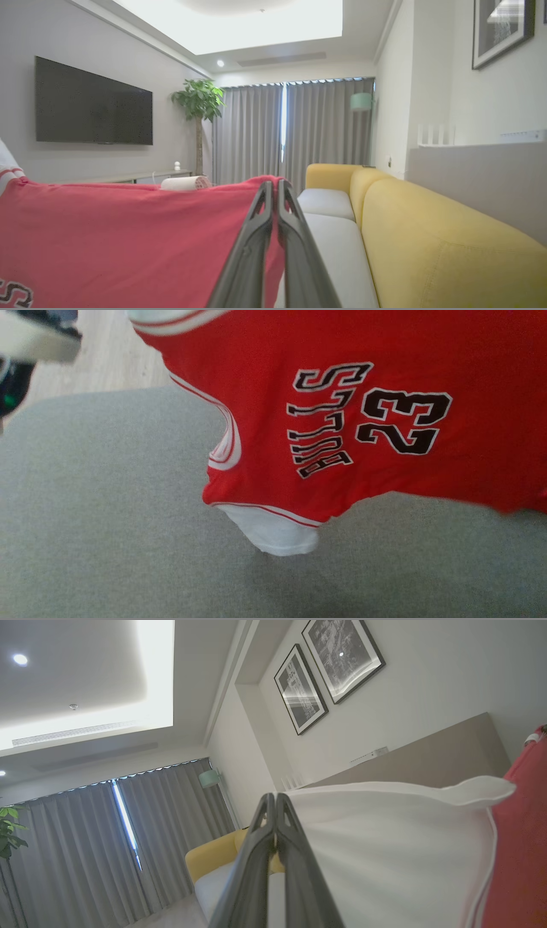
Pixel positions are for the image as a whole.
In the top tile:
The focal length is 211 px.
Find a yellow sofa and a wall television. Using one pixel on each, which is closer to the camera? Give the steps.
Yellow sofa: at (428, 231), depth ≈ 53.4 cm
Wall television: at (94, 105), depth ≈ 207.3 cm
Depths: 53.4 < 207.3
Closer to the camera: yellow sofa
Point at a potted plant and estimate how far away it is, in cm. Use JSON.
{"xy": [198, 102], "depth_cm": 318.3}
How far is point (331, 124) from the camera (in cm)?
349.3
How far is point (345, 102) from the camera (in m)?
3.41
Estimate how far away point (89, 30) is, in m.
2.05
